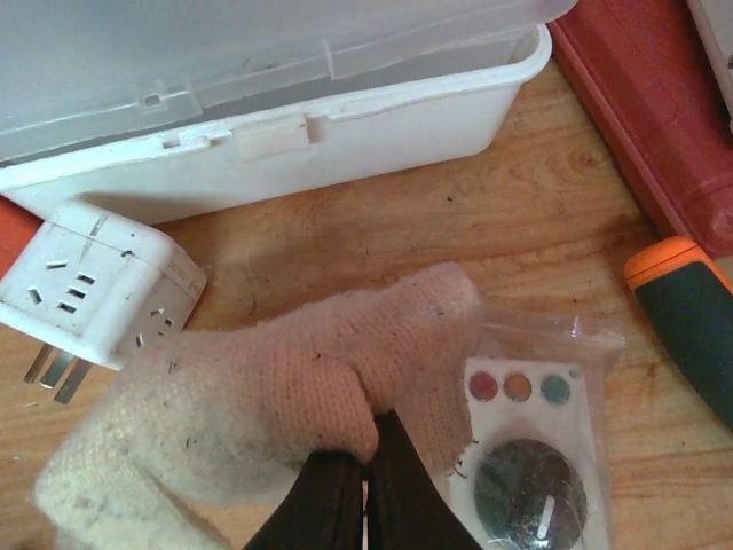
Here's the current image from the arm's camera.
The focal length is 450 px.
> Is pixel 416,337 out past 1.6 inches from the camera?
Yes
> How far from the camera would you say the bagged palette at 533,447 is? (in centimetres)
That's 16.1 centimetres.
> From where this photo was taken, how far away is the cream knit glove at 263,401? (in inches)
About 3.0 inches from the camera.
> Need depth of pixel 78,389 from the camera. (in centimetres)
Roughly 21.4 centimetres from the viewpoint.
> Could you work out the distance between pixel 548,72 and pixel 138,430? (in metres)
It comes to 0.307 metres.
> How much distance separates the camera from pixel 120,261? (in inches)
Depth: 7.0 inches.
